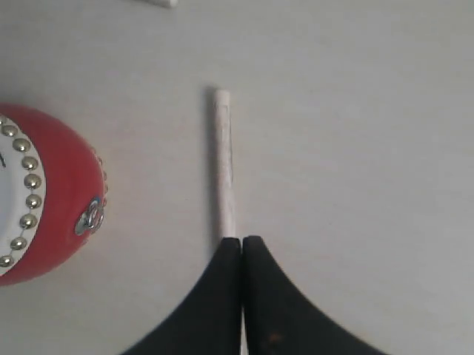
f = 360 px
<question>Is the gripper currently to the right of the red drum, so that it must move left? True or false?</question>
<answer>true</answer>
<question>How far laterally do the gripper fingers have to travel to be aligned with the drumstick near (226, 200)?</question>
<answer>Looks like 0.8 cm to the left.</answer>
